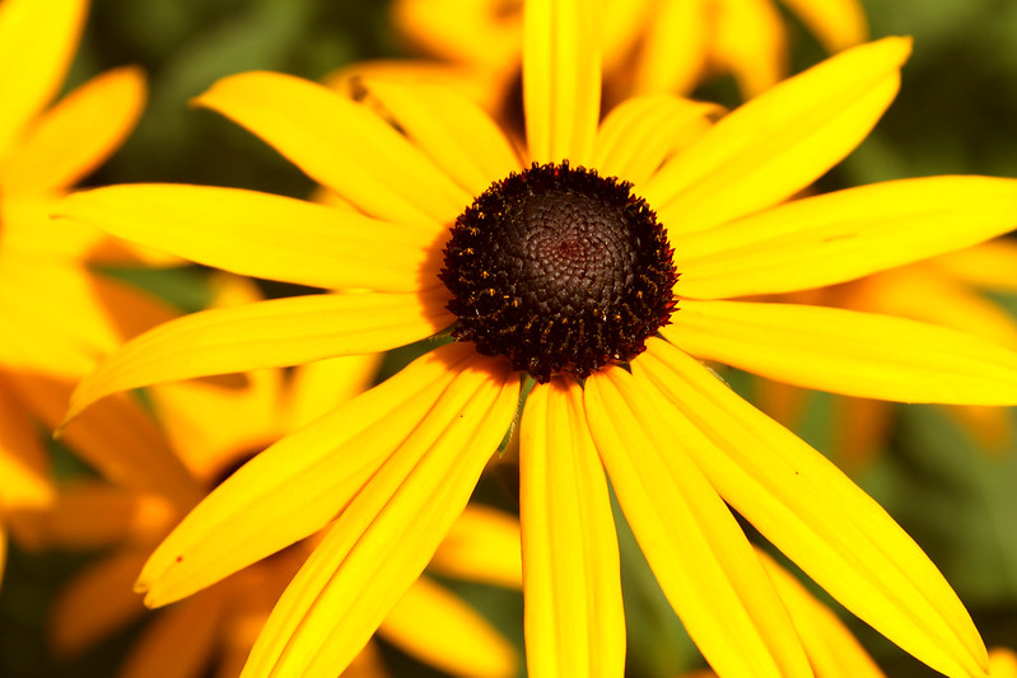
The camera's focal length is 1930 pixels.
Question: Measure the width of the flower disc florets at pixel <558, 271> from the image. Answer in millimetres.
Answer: 17

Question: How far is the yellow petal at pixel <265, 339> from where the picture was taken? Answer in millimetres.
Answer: 140

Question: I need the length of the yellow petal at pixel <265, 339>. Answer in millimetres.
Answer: 27

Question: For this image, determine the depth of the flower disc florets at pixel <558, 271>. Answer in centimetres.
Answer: 14.3

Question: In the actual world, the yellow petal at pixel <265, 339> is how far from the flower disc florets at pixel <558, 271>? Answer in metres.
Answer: 0.022

